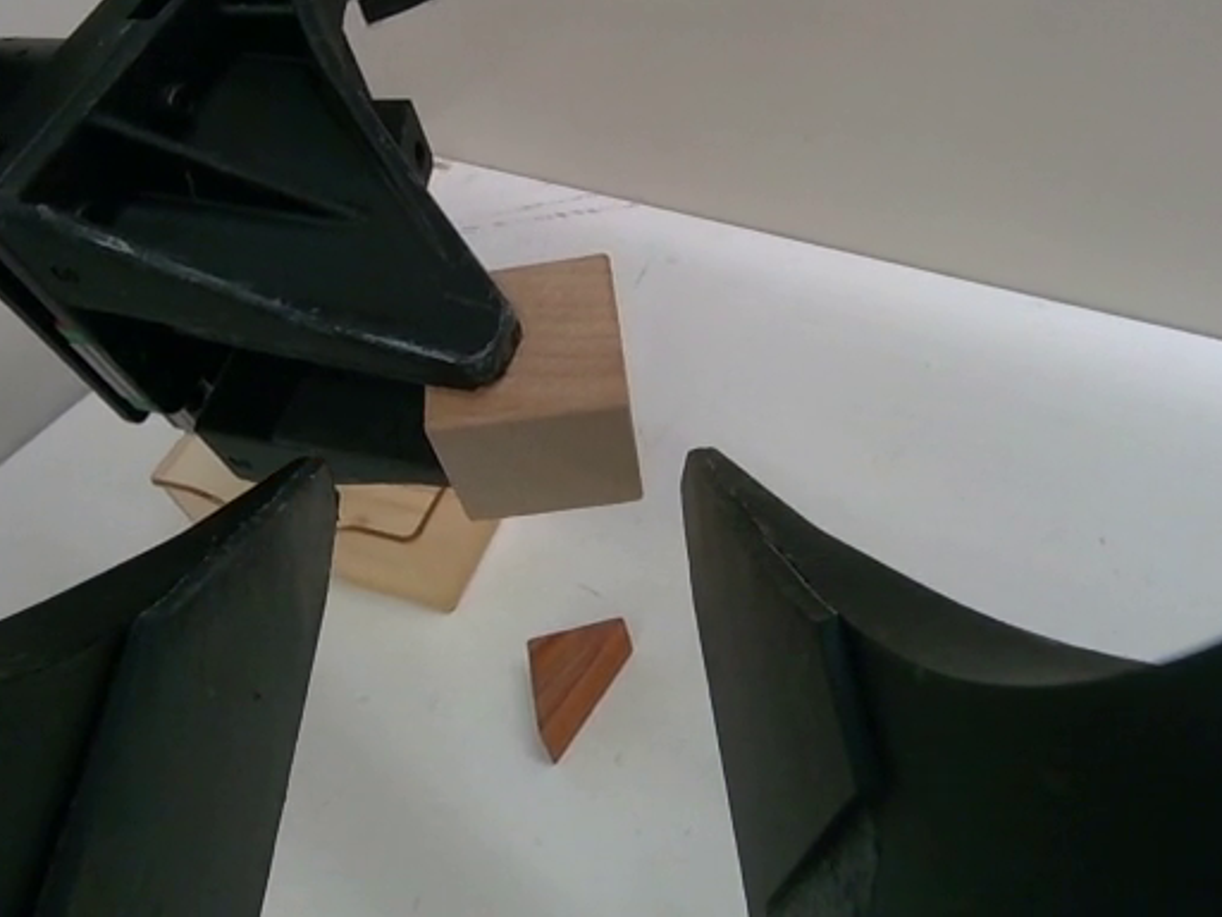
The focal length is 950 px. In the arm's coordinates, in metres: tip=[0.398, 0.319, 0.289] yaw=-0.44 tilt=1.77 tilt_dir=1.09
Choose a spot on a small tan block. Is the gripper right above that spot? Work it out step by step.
Small tan block: at (540, 440)
Going straight down, the gripper lands at: (508, 473)
Offset right in the image: about 0.008 m
Offset up in the image: about -0.004 m
Image right, in the arm's axes = (cos(yaw), sin(yaw)) = (cos(-0.44), sin(-0.44)) = (0.905, -0.426)
Image up, in the arm's axes = (-sin(yaw), cos(yaw)) = (0.426, 0.905)
Move = offset right * image right + offset up * image up = 0.008 * (0.905, -0.426) + (-0.004) * (0.426, 0.905) = (0.006, -0.007) m
Target = tip + move = (0.398, 0.319) + (0.006, -0.007) = (0.404, 0.312) m
Distance to move = sqrt(0.006^2 + (-0.007)^2) = 0.009 m
Lined up (within 0.02 m)? 0.009 < 0.02, so yes
